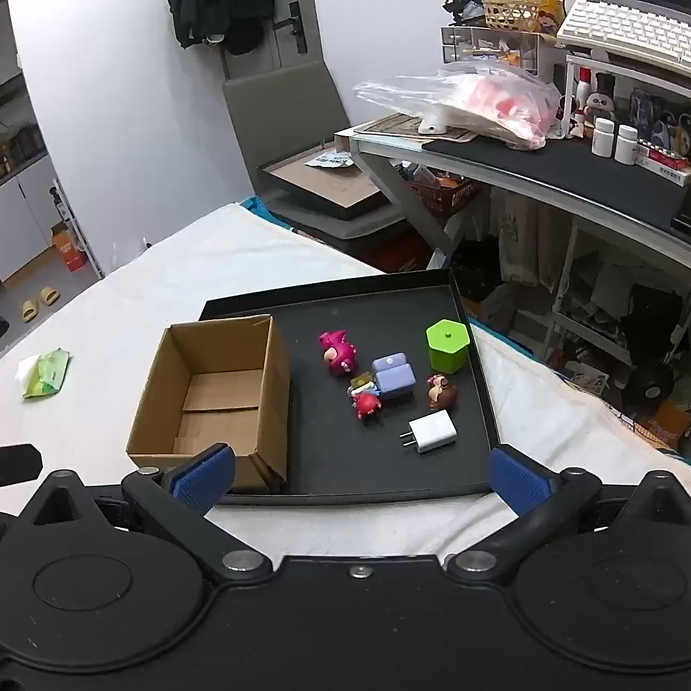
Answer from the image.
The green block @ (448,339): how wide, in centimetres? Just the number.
4.7
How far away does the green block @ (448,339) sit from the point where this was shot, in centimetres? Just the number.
46.4
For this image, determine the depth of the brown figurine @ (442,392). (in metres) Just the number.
0.437
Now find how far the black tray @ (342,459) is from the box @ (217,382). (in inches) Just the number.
8.1
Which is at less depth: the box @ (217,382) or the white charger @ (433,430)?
white charger
